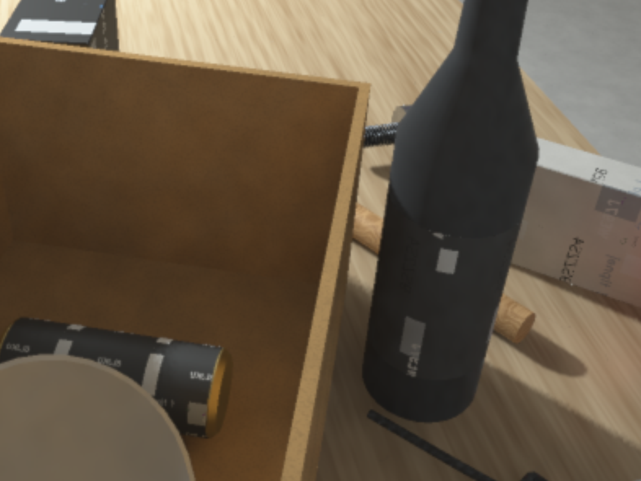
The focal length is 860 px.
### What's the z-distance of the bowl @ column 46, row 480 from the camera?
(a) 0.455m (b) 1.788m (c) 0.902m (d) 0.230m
(a) 0.455m

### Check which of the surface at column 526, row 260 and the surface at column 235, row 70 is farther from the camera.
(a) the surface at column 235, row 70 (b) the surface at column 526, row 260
(b) the surface at column 526, row 260

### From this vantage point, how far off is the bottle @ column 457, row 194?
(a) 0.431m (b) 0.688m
(a) 0.431m

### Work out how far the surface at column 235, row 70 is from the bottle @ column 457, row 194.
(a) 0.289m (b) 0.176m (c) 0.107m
(b) 0.176m

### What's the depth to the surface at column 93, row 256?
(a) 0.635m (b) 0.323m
(a) 0.635m

